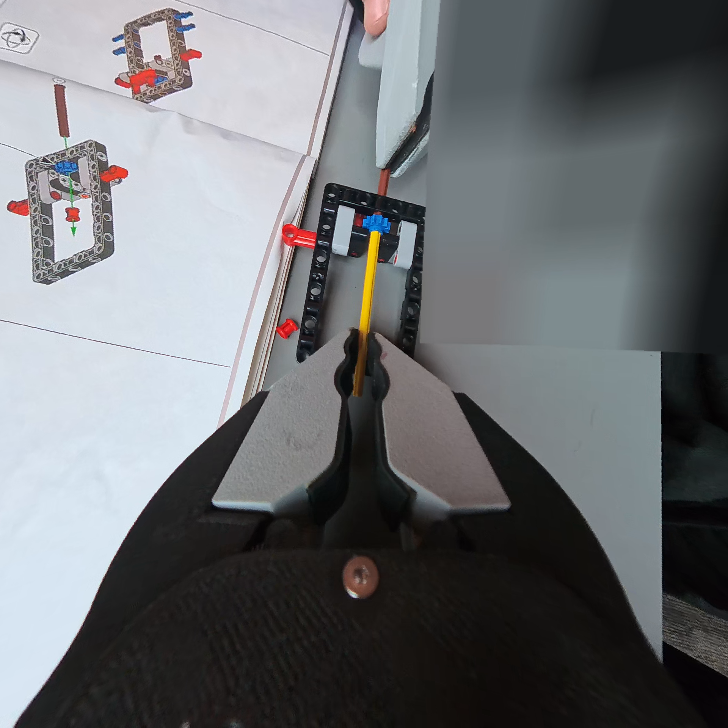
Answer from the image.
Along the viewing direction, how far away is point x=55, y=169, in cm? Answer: around 14.0 cm
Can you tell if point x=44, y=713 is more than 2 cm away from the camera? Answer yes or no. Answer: yes
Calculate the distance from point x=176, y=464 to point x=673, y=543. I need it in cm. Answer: around 33.7 cm
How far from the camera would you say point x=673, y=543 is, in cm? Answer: around 22.7 cm
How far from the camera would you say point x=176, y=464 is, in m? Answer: around 0.126 m
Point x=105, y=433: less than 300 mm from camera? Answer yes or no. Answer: yes
